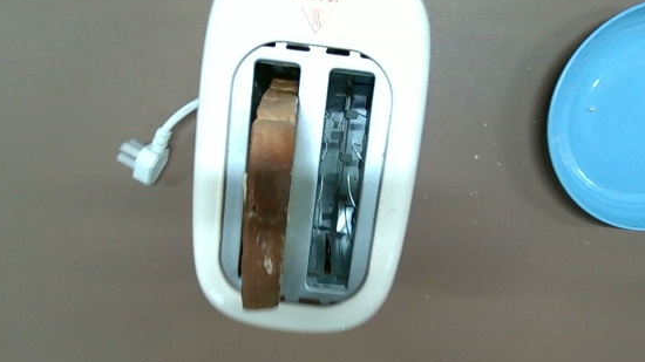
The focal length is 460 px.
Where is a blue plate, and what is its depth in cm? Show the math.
Location: (625, 114)
Edges: (625, 12), (625, 227)
Span in the image = 227 - 12 = 215 px
Physical span ≈ 18.7 cm
Distance = focal length × physical span / span in the image = 460 × 18.7 / 215 = 40.0 cm
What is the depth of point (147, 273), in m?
0.441
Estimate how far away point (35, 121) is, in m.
0.409
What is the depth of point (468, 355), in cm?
46.2
